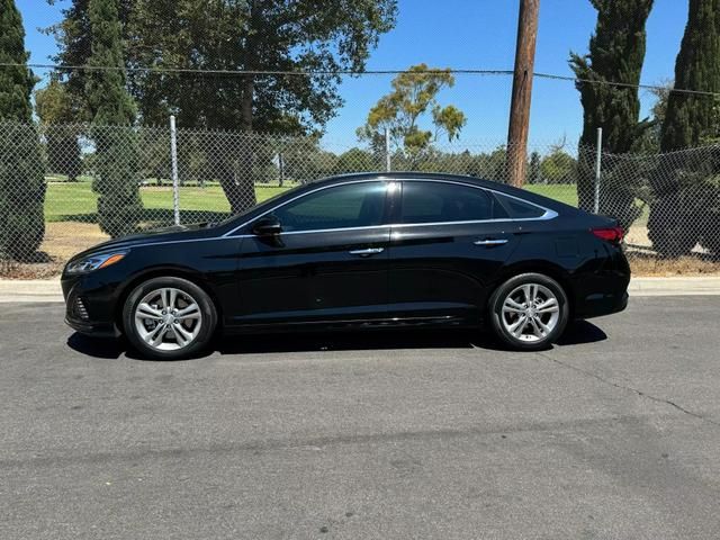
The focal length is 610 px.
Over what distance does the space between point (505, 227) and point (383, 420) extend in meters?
2.28

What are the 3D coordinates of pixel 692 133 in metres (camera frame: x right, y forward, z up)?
(5.94, 10.91, 2.44)

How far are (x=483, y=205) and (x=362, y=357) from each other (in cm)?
172

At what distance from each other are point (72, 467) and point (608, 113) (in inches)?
430

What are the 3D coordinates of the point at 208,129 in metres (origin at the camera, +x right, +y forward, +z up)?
(-4.51, 18.19, 4.17)

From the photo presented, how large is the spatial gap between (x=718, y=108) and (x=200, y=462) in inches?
431

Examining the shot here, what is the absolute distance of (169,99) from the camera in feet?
58.0

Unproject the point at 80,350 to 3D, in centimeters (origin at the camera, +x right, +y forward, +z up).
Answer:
(-251, 548, -72)

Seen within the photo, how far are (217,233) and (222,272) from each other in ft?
1.16

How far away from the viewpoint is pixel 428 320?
5316 mm

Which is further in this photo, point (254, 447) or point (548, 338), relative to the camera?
point (548, 338)

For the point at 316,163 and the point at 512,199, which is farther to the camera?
the point at 316,163

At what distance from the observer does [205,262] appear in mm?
5059

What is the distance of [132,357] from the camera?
207 inches

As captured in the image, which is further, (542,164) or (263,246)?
(542,164)

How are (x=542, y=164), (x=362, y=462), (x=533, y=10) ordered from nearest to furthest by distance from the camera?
(x=362, y=462), (x=533, y=10), (x=542, y=164)

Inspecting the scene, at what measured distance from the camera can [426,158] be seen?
401 inches

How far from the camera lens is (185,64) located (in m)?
16.1

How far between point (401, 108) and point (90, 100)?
50.2m

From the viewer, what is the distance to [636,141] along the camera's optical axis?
11.4 meters

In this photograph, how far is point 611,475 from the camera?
3.19 m

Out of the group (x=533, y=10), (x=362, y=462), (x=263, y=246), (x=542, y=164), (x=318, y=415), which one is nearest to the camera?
(x=362, y=462)

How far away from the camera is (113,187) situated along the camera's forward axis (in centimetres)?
1178
